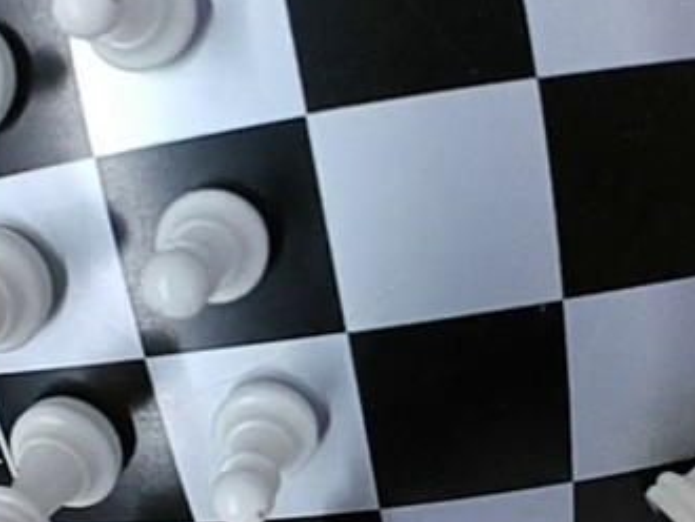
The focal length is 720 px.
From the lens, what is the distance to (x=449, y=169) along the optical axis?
96 mm

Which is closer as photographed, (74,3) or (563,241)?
(74,3)

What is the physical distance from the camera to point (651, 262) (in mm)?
97

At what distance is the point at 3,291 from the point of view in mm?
94

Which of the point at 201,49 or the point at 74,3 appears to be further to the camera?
the point at 201,49

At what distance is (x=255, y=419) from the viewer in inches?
3.95

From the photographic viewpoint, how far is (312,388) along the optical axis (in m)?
0.106

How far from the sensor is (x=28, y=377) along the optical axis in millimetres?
109

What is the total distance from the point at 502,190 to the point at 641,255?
0.90 inches

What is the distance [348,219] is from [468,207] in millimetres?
17

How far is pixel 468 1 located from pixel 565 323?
4.7 centimetres

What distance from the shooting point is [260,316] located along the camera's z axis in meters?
0.103

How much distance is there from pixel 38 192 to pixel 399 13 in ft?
0.191

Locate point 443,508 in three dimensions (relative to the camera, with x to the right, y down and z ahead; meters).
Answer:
(0.016, 0.040, 0.110)

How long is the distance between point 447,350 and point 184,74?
2.12 inches

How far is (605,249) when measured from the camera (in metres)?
0.097

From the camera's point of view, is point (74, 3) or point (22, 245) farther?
point (22, 245)

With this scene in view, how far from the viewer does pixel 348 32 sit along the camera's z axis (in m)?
0.091

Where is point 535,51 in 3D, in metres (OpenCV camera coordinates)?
(0.025, -0.028, 0.091)

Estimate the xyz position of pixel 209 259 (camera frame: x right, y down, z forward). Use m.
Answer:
(-0.017, 0.000, 0.087)

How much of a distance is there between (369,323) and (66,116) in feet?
0.174
